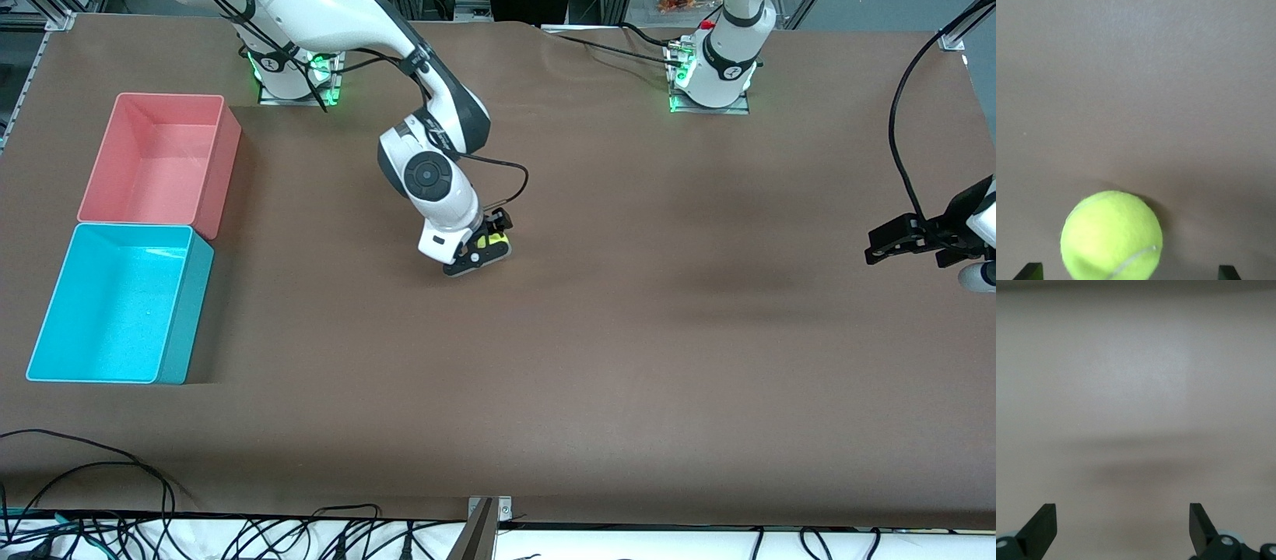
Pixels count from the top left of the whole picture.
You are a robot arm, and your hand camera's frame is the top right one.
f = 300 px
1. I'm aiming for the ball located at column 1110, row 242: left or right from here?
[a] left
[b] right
a
